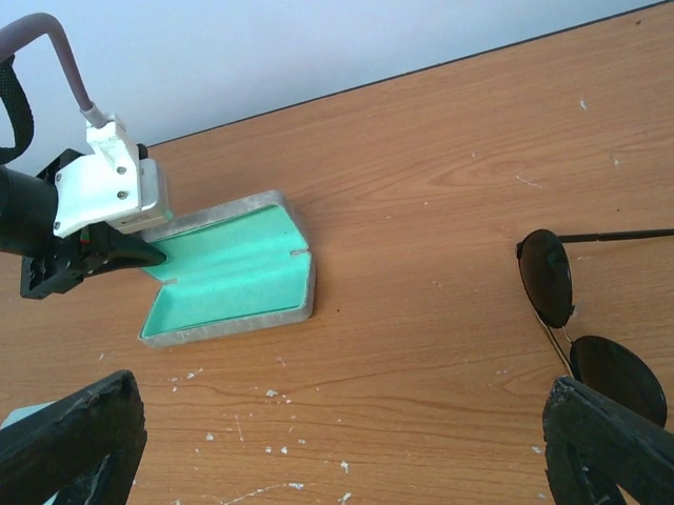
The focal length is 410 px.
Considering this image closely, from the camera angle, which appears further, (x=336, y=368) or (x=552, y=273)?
(x=336, y=368)

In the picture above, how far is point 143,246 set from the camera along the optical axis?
343mm

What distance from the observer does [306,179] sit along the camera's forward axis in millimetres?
451

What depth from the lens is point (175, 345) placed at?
1.220 feet

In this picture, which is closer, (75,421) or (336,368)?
(75,421)

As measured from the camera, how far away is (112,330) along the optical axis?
41.3 cm

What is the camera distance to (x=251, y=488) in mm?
274

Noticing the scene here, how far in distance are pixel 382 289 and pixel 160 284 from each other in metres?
0.24

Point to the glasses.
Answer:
(546,279)

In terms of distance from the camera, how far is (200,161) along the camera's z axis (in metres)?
0.55

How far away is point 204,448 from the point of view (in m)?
0.30

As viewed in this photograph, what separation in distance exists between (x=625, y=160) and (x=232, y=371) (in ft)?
1.18

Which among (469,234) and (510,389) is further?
(469,234)

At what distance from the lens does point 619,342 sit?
0.25m

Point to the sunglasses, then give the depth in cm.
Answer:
(560, 317), 25.2 cm

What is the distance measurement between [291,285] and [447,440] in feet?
0.57

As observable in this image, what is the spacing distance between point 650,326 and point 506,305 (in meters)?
0.08

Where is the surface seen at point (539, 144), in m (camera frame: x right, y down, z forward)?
(0.182, -0.095, 0.367)

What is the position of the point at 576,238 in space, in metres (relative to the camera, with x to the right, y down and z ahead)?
(0.176, -0.009, 0.300)
